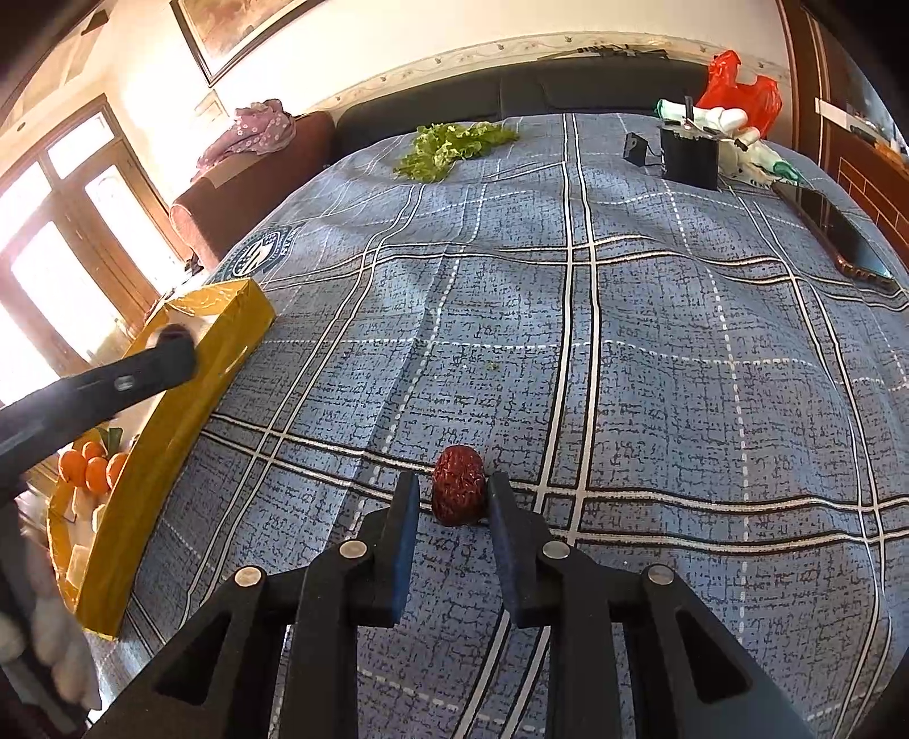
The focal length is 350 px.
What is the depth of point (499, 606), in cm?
9.9
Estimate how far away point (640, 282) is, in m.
0.161
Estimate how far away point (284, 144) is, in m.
1.076
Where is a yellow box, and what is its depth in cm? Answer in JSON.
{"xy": [171, 409], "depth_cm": 17.6}
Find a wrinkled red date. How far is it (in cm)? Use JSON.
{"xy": [458, 483], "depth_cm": 11.4}
